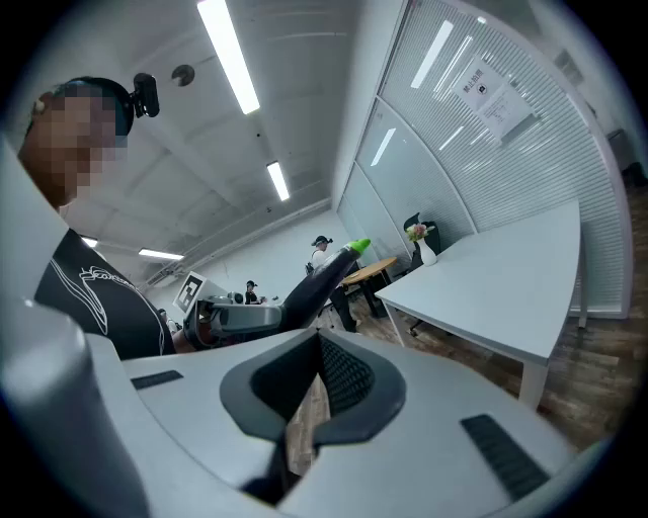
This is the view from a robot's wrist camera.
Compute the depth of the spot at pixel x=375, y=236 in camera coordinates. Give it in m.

2.97

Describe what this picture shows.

A wide-angle view from a gripper shows a person in a black top wearing a head-mounted device at the left, a white table with a flower vase at the right, and other people in the background of a bright room with glass partitions.

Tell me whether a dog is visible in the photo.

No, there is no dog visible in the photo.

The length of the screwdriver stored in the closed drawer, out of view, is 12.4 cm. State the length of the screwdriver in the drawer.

12.4 cm

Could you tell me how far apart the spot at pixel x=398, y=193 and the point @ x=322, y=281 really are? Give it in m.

2.07

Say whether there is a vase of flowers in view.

Yes, a white vase holding flowers is in view.

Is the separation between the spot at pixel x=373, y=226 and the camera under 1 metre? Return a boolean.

false

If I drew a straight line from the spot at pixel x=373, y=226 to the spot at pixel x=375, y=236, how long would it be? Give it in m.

0.22

